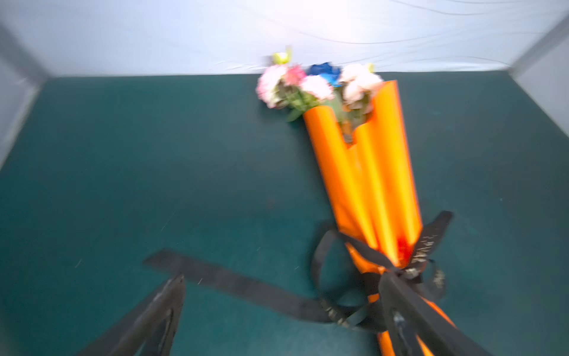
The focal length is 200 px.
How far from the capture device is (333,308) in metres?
0.248

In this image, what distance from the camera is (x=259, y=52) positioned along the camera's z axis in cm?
41.1

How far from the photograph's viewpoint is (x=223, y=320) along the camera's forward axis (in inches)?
9.79

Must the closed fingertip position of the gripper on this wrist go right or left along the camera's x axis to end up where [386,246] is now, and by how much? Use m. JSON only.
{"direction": "right", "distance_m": 0.136}

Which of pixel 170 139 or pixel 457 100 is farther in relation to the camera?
pixel 457 100

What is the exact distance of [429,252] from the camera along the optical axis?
9.79 inches

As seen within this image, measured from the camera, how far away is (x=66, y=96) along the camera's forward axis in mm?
375

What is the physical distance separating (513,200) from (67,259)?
28.57 inches

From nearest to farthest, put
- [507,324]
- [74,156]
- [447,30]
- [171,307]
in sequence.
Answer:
[171,307]
[507,324]
[74,156]
[447,30]

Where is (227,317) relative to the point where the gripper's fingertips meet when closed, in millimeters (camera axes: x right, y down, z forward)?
(-68, 119, 156)

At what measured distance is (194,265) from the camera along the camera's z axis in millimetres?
273

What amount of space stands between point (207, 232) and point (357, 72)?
1.266ft

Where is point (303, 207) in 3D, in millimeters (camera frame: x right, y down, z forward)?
(35, 53, 326)

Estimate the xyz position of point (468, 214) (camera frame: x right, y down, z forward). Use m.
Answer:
(0.328, 0.069, 0.349)

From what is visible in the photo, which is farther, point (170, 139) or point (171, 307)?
point (170, 139)

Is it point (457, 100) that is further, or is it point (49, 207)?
point (457, 100)

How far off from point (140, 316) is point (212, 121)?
355 mm

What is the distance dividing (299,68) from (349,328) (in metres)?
0.399

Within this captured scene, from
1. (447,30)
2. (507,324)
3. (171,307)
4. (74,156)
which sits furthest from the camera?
(447,30)

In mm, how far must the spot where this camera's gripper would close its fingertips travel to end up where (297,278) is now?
205

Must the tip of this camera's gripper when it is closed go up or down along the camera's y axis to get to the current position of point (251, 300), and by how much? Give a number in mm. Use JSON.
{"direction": "down", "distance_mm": 106}

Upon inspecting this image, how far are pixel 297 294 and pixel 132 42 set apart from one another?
47.4 centimetres

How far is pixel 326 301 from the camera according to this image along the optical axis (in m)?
0.260

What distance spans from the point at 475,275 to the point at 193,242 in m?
0.426

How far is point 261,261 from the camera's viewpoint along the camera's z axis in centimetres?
28.3

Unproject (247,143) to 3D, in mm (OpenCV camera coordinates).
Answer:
(-65, -50, 369)

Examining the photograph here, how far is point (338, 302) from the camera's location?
27.1 cm
